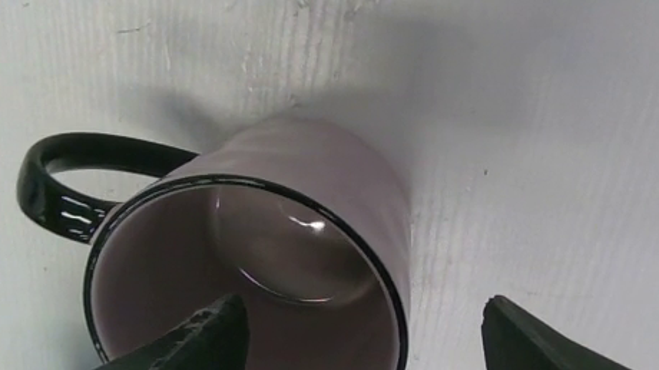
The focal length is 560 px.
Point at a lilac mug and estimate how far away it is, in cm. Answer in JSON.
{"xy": [290, 220], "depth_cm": 22.5}
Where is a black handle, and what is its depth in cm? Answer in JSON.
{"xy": [58, 207], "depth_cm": 15.1}
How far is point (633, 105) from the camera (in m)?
0.20
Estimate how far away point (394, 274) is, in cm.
14.2
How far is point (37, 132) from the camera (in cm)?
22.6
